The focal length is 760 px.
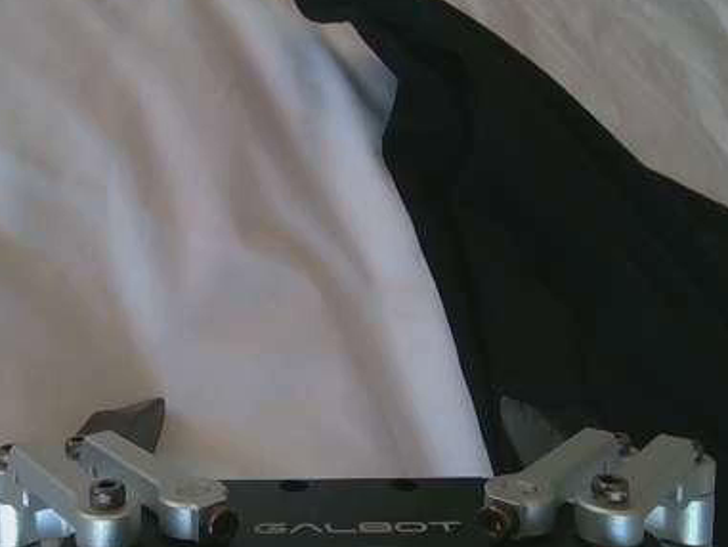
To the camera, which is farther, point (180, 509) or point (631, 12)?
point (631, 12)

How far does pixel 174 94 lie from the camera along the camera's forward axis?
11.11 inches

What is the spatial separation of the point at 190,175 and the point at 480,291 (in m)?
0.122

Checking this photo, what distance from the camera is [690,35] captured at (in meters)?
0.986

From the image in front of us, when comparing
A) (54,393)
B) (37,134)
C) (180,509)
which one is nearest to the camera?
(180,509)

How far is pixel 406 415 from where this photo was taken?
258 mm

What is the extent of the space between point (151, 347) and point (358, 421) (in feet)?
0.234

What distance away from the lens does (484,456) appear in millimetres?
263

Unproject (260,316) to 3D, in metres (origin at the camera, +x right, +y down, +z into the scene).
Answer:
(-0.034, 0.014, 0.242)

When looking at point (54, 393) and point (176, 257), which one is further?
point (176, 257)

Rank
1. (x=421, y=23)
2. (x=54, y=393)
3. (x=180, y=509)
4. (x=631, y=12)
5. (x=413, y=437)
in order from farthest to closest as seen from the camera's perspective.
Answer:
(x=631, y=12) → (x=421, y=23) → (x=413, y=437) → (x=54, y=393) → (x=180, y=509)

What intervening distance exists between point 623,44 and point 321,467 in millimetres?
709

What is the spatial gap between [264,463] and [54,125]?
12.7 cm

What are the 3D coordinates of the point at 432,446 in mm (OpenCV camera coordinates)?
(22, 57, 255)

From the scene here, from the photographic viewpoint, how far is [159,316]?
217 millimetres

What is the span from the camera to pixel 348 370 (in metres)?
0.253

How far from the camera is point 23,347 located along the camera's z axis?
0.602 feet

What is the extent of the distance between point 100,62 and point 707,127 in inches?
27.77

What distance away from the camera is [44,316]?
0.193m

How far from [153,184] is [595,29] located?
644 millimetres

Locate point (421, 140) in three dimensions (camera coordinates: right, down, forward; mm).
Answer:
(25, -59, 337)

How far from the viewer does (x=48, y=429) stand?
6.89 inches

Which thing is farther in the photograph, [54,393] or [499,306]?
[499,306]
